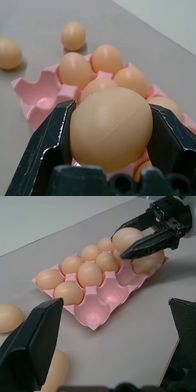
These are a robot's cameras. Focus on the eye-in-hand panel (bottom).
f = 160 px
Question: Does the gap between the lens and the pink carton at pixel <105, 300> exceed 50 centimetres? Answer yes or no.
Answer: No

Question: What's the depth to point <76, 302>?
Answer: Point <76, 302> sits about 22.8 centimetres away.

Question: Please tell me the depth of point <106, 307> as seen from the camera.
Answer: Maybe 22.6 centimetres.

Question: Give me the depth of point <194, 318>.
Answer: Roughly 7.7 centimetres from the viewpoint.

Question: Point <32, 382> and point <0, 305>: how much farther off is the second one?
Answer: Close to 14.7 centimetres.

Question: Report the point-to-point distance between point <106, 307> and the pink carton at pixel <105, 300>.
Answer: Somewhere around 2.7 centimetres.

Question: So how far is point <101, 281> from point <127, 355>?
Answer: It comes to 11.7 centimetres.

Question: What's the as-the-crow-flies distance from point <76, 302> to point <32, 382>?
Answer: It comes to 16.4 centimetres.

